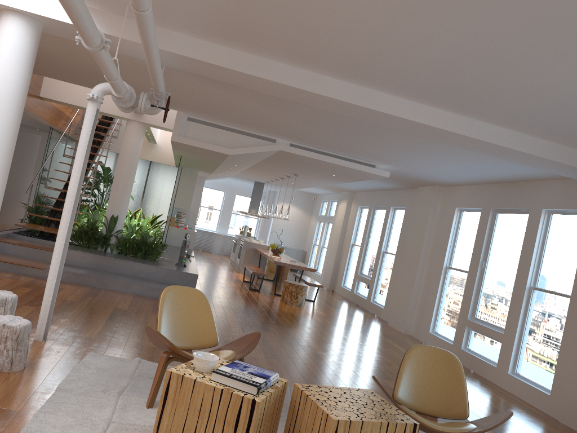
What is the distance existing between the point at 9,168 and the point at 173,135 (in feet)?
10.6

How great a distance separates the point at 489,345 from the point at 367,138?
11.0 ft

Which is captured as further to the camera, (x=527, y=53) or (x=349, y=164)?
(x=349, y=164)

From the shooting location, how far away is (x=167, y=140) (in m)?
12.5

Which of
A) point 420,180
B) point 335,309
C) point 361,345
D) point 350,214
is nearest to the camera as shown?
point 361,345

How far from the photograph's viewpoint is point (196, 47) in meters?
4.22

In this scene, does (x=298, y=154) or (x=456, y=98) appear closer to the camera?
(x=456, y=98)

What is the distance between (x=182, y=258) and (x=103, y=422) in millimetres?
5518

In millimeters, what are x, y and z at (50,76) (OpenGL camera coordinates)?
(-3252, 1905, -6826)

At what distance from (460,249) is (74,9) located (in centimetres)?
709

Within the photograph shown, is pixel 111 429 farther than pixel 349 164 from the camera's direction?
No

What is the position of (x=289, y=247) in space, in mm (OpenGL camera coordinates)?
(29, -1056, -16873)

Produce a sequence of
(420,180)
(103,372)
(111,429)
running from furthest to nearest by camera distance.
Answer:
(420,180), (103,372), (111,429)

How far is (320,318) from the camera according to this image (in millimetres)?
8580

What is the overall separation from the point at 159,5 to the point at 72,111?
23.9 feet

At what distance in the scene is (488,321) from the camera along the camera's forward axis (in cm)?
703

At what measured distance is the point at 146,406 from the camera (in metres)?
3.40

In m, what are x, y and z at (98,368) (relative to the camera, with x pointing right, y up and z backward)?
(-1.48, -1.18, -3.88)

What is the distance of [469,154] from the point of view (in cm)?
591

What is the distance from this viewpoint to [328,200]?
15.8 meters

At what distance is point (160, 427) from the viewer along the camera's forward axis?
267 centimetres

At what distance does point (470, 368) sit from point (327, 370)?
278 centimetres

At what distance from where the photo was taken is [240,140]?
759 centimetres
